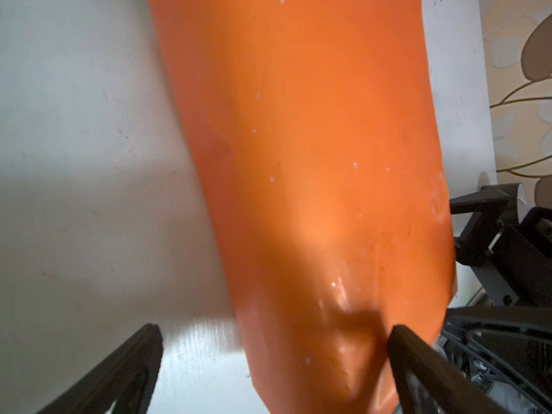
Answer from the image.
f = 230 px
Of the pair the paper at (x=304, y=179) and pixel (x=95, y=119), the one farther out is pixel (x=95, y=119).
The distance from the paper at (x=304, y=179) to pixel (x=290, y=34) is 1.7 inches.
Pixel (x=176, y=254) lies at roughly 5.0 inches from the camera.
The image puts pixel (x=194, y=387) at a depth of 5.1 inches.
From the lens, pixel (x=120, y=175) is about 4.5 inches away.
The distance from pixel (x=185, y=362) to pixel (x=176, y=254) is 2.2 inches.
